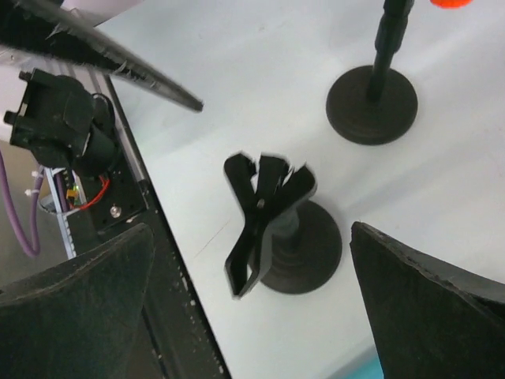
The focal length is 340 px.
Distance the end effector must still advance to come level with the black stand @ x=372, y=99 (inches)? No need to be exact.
Approx. 10 in.
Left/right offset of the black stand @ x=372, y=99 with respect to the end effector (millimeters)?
I'd say 145 mm to the right.
